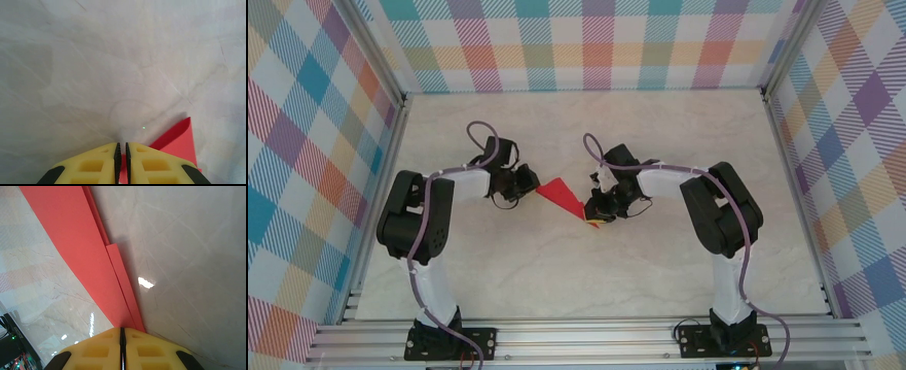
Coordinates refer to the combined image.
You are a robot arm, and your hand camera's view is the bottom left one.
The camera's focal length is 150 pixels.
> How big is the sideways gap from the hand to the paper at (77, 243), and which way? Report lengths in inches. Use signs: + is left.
1.1
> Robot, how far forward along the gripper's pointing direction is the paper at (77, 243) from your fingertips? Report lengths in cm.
2.4
